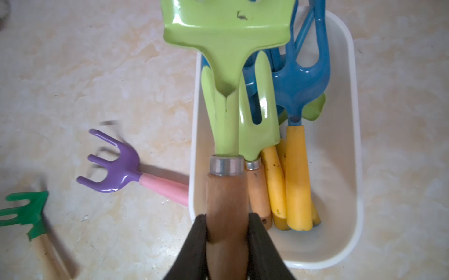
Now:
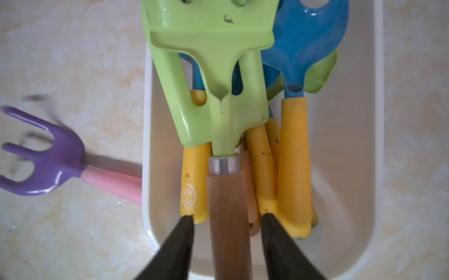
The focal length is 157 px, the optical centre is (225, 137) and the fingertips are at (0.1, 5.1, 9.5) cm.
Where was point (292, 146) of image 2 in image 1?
[295, 161]
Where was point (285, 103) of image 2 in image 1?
[288, 129]
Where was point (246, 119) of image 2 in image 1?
[263, 139]
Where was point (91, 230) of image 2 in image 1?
[141, 223]
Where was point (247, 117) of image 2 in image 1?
[262, 139]
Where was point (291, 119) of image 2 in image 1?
[293, 141]
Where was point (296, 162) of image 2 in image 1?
[298, 172]
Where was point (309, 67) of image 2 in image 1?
[305, 104]
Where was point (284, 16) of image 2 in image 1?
[286, 72]
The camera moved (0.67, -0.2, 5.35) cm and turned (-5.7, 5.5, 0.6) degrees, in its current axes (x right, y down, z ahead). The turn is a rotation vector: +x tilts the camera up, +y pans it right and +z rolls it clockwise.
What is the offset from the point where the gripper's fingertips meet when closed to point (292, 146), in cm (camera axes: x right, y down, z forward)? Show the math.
Match in image 1: (295, 161)
Lens distortion: small
Without the rotation = (295, 161) rotated by (5.7, -5.5, -0.6) degrees = (277, 144)
Shift in x = 277 - 292 = -15 px
Pixels from centre = 277 - 225 = 52 px
Depth = (focal length × move right - pixels from centre × move ahead) / shift = (157 × 0.67 - 52 × 5.35) / (-15) = (105.19 - 278.2) / (-15) = -173.01 / (-15) = 11.5 cm
Right of the camera = (x - centre x) × depth / focal length = (292 - 225) × 11.5 / 157 = 4.9 cm
Down from the camera = (y - centre y) × depth / focal length = (146 - 137) × 11.5 / 157 = 0.7 cm
Offset = (right, down, depth) - fingertips = (4.9, 0.7, 11.5) - (0.1, 5.1, 9.5) = (4.8, -4.4, 2.0) cm
Would the fingertips close on that exact spot? no
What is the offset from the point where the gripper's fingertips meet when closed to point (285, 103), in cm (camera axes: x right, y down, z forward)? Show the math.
Match in image 1: (288, 129)
Lens distortion: small, but non-square pixels can throw off triangulation
Depth by eye ≈ 11.4 cm
Right of the camera ≈ 4.3 cm
Down from the camera ≈ -2.3 cm
Offset = (right, down, depth) - fingertips = (4.3, -2.3, 11.4) - (0.1, 5.1, 9.5) = (4.2, -7.4, 1.9) cm
Would the fingertips close on that exact spot? no
